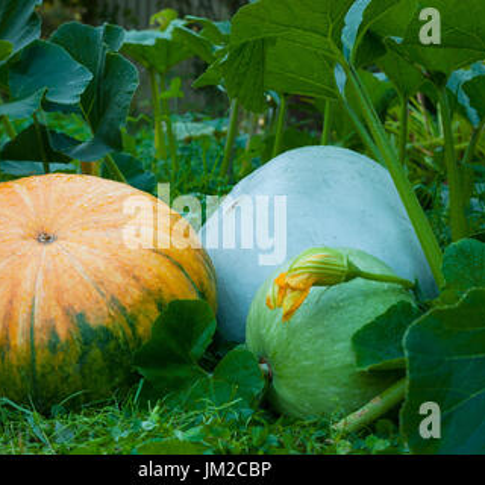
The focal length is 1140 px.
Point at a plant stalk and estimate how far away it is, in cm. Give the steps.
Location: (400, 179)
Endpoints: (343, 61), (443, 282)
Span in the image = √((443 − 343)² + (282 − 61)²) = 243 px
Actual span ≈ 29.2 cm
Depth = focal length × actual span / span in the image = 1140 × 29.2 / 243 = 137.0 cm
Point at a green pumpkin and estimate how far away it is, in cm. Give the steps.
Location: (323, 343)
Endpoints: (276, 408), (381, 261)
Span in the image = √((381 − 276)² + (408 − 261)²) = 181 px
Actual span ≈ 20.1 cm
Depth = focal length × actual span / span in the image = 1140 × 20.1 / 181 = 126.6 cm
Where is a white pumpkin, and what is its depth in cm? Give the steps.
Location: (309, 220)
Endpoints: (209, 250), (397, 199)
Span in the image = √((397 − 209)² + (250 − 199)²) = 195 px
Actual span ≈ 25.6 cm
Depth = focal length × actual span / span in the image = 1140 × 25.6 / 195 = 149.7 cm
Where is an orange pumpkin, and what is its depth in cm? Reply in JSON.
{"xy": [37, 290], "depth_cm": 129.9}
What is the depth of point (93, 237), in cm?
136.1
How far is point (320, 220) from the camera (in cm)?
146.0
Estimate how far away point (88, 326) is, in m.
1.295
